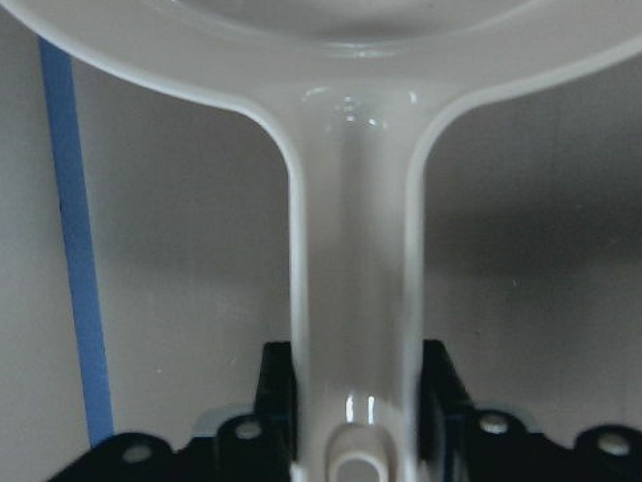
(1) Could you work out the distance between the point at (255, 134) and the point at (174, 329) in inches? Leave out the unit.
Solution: 2.9
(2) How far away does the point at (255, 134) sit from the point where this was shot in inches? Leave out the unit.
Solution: 7.9
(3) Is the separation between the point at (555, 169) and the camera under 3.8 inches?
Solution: no
